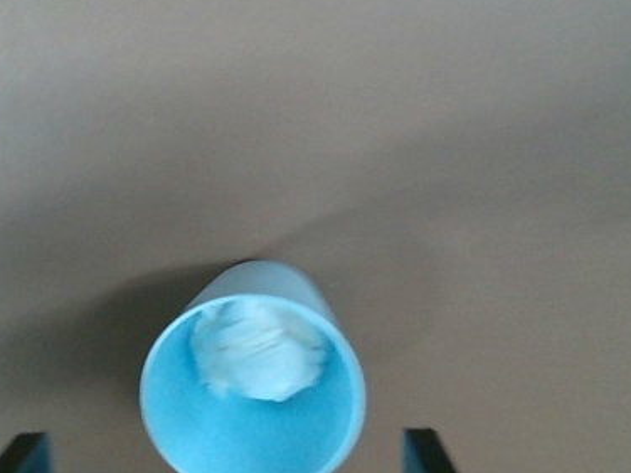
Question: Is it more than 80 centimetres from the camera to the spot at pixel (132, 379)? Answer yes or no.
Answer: no

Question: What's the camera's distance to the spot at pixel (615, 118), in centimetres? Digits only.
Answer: 27.7

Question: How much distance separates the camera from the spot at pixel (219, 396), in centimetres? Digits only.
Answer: 27.3

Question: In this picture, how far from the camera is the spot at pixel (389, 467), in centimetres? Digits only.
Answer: 34.0

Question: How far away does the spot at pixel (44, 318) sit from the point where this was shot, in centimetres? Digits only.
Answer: 30.0

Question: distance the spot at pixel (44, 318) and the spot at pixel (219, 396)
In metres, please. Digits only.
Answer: 0.095

